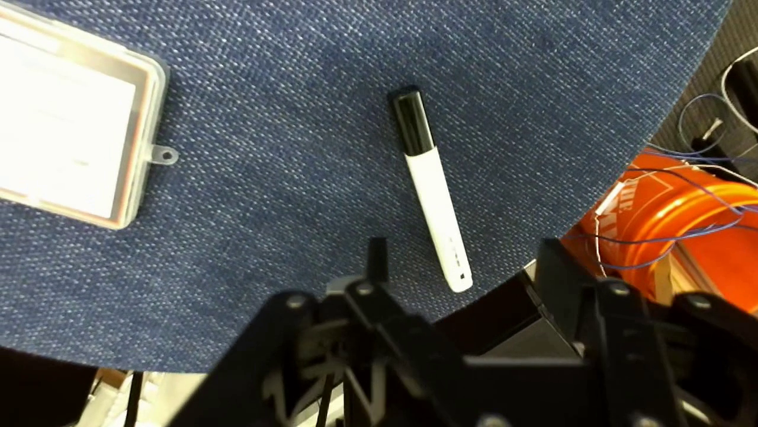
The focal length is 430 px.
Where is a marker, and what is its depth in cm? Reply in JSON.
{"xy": [433, 195], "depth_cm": 25.8}
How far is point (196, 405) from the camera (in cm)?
8.1
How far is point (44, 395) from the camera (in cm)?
70.8
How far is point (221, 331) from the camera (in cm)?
30.6
